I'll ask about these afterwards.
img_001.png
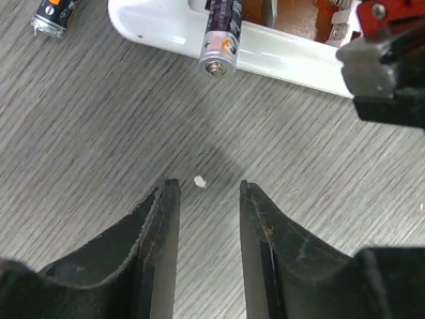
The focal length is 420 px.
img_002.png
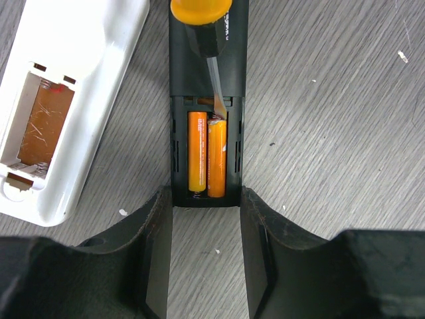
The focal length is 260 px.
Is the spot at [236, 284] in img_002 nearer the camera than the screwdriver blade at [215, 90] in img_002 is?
no
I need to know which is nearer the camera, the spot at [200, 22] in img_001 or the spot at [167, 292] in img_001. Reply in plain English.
The spot at [167, 292] in img_001 is closer to the camera.
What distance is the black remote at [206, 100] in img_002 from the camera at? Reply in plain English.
It's roughly 14 cm from the lens.
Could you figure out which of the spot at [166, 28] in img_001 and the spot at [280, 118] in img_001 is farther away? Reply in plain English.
Probably the spot at [280, 118] in img_001.
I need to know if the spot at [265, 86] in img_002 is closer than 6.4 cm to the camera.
no
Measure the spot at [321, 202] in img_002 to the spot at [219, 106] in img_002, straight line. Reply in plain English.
Around 9 cm.
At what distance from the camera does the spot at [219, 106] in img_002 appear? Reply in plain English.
The depth is 13 cm.
